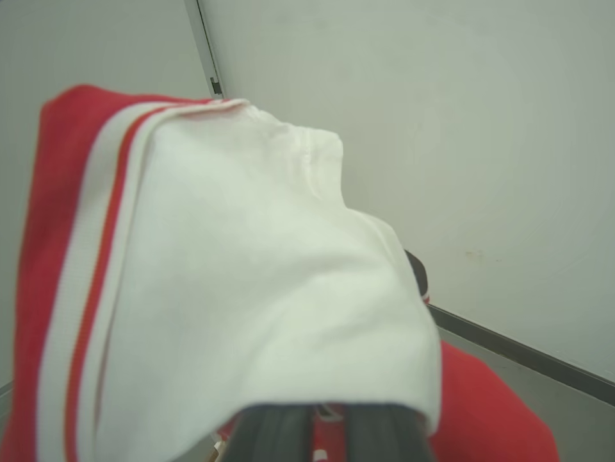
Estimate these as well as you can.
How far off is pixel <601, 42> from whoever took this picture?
29.6 cm
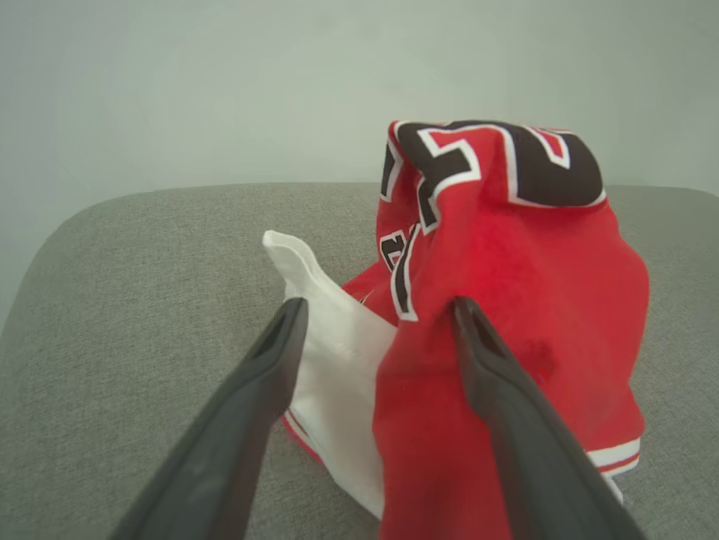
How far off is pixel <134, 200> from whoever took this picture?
28.6 cm
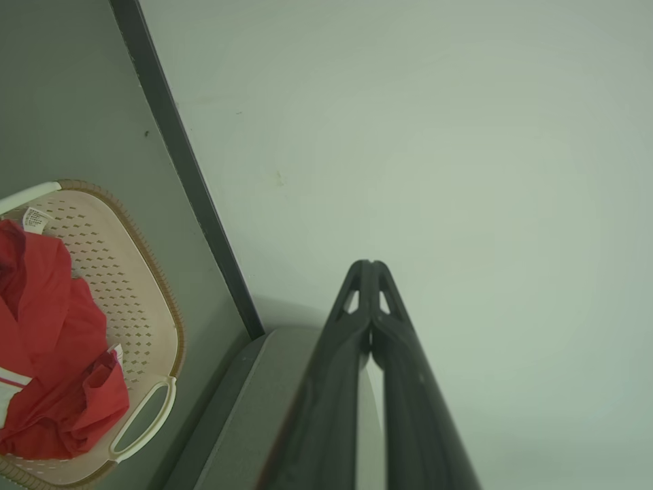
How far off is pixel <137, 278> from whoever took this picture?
43.0 cm
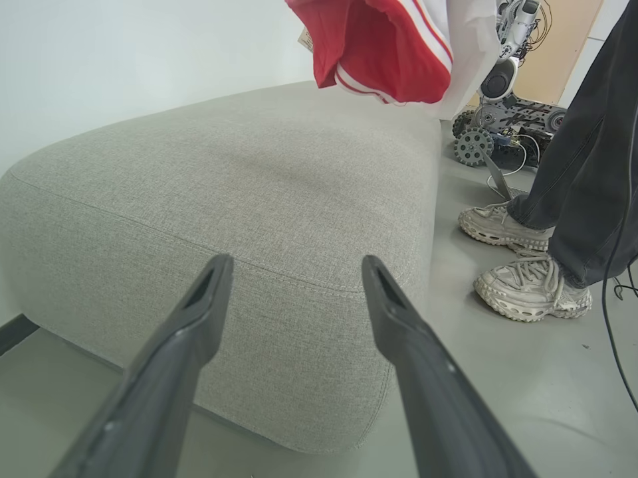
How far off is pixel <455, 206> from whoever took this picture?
127.7 cm
